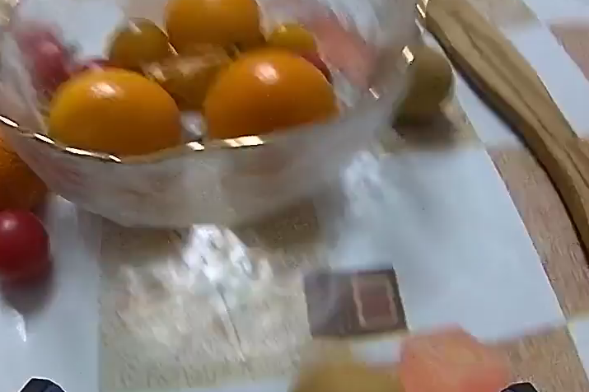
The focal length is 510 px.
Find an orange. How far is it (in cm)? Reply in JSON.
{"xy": [266, 91], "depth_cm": 12.4}
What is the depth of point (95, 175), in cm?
9.8
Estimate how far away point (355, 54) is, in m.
0.166
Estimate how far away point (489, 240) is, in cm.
13.8
